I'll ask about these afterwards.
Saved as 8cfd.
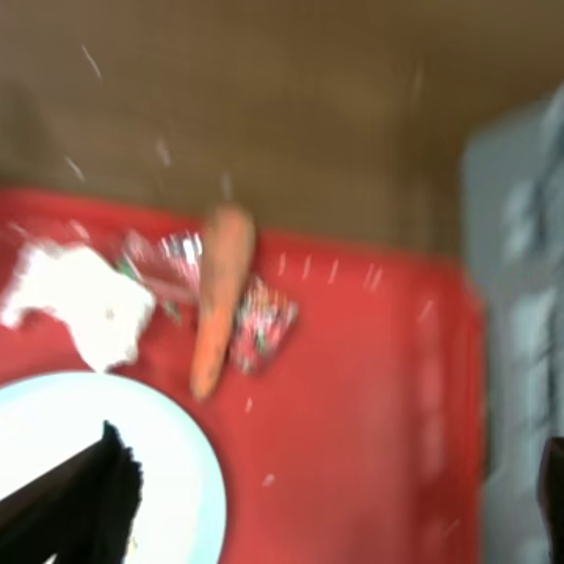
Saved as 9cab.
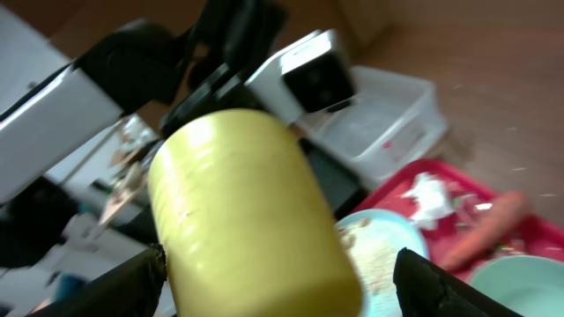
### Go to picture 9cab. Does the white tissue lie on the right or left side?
right

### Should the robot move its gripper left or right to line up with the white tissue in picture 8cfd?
left

